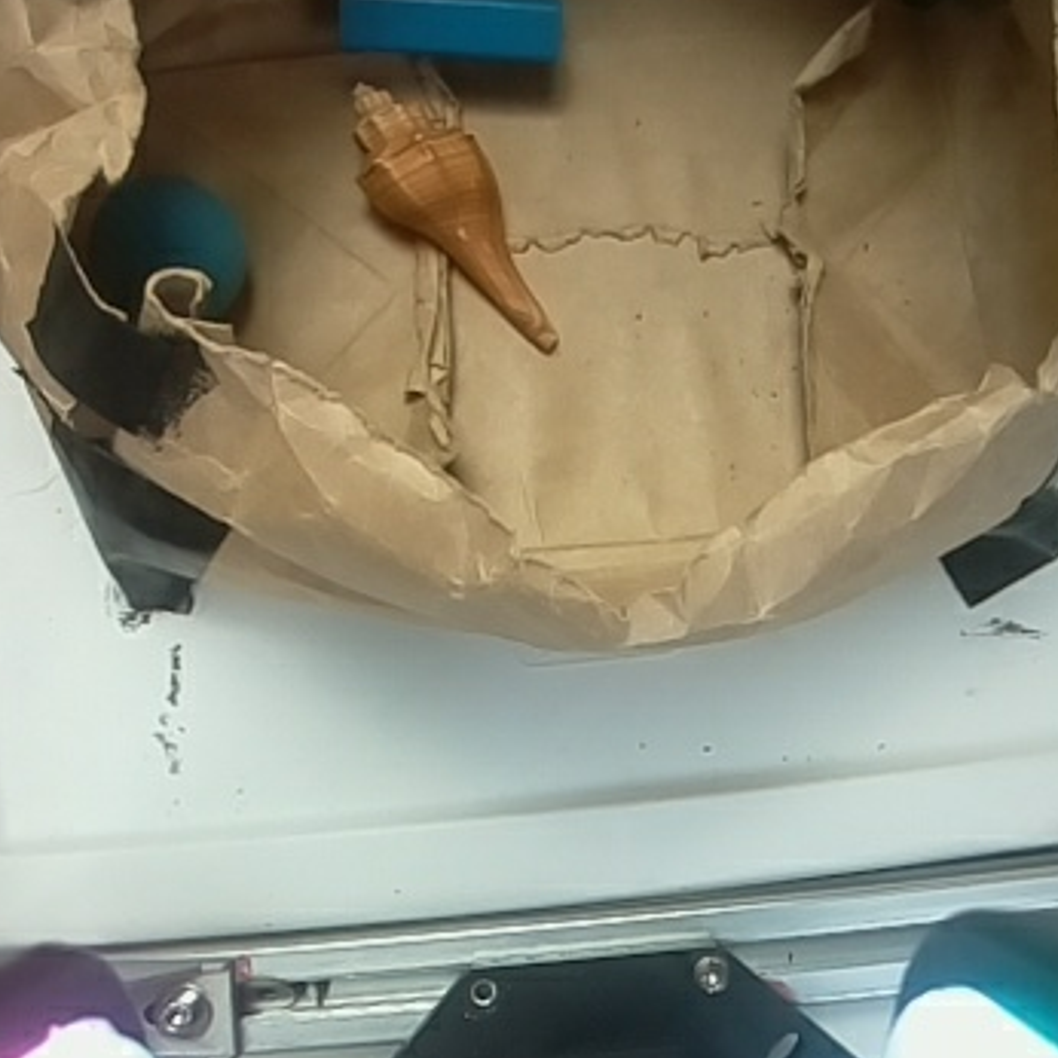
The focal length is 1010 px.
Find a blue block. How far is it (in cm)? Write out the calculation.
Location: (451, 22)
Endpoints: (336, 14), (565, 27)
Size in the image = √((565 - 336)² + (27 - 14)²) = 229 px
Real size ≈ 6.3 cm
Distance from the camera = focal length × real size / size in the image = 1010 × 6.3 / 229 = 27.8 cm
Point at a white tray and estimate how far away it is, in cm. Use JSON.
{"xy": [570, 765], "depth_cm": 28.3}
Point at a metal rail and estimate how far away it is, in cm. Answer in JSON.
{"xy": [845, 931], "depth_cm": 27.9}
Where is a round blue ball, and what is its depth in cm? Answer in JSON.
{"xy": [175, 240], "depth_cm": 27.2}
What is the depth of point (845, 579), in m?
0.168
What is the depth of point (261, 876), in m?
0.283
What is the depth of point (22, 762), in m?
0.287
